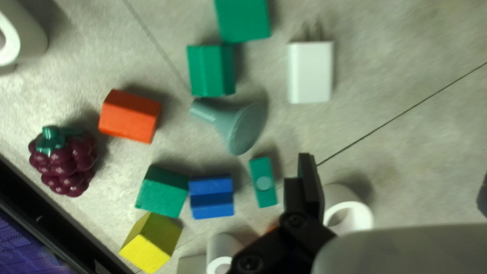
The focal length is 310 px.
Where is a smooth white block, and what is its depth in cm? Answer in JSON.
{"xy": [308, 54], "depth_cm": 26.8}
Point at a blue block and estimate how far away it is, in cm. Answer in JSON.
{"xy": [211, 189], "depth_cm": 29.0}
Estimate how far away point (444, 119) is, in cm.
34.3
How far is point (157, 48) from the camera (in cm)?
26.6
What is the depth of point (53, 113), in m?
0.269
